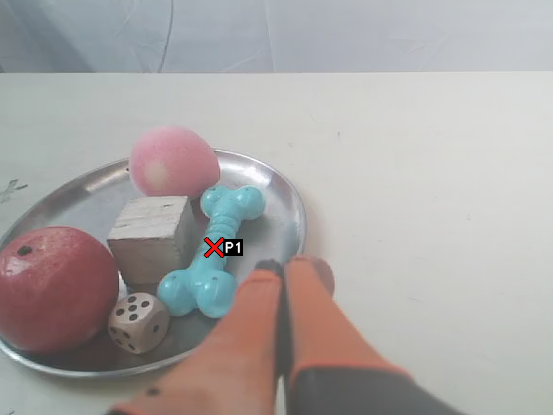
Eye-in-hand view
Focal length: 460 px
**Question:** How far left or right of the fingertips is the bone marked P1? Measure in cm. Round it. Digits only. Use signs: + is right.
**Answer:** -5

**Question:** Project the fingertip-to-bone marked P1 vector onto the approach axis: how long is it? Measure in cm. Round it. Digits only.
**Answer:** 21

